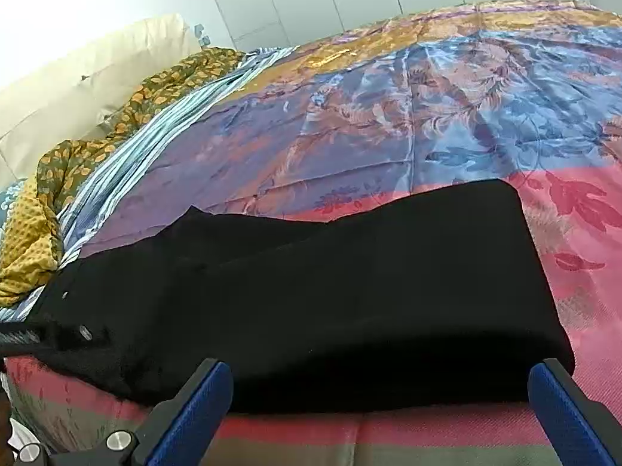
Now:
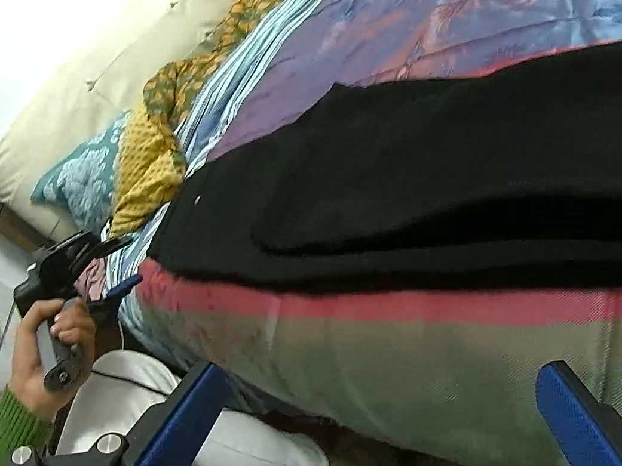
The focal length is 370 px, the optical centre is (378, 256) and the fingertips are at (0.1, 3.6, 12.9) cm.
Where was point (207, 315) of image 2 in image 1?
[64, 406]
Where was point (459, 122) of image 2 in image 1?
[279, 265]
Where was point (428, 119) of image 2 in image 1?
[256, 257]
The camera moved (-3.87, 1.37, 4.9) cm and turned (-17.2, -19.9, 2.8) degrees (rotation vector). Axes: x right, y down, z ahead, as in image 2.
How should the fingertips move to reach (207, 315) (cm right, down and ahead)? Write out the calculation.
Match in image 1: (64, 406)
Lens distortion: too large to triangulate
Depth ≈ 32.7 cm
Right of the camera ≈ -16.5 cm
Down from the camera ≈ 5.7 cm
From the fingertips = (right, down, depth) - fingertips = (-16.5, 5.7, 32.7) - (0.1, 3.6, 12.9) = (-16.6, 2.1, 19.8) cm
Between the fingers? no
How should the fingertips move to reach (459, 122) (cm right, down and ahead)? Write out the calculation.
Match in image 1: (279, 265)
Lens distortion: too large to triangulate
Depth ≈ 24.3 cm
Right of the camera ≈ 5.7 cm
Down from the camera ≈ -9.4 cm
From the fingertips = (right, down, depth) - fingertips = (5.7, -9.4, 24.3) - (0.1, 3.6, 12.9) = (5.6, -13.0, 11.4) cm
Between the fingers? no
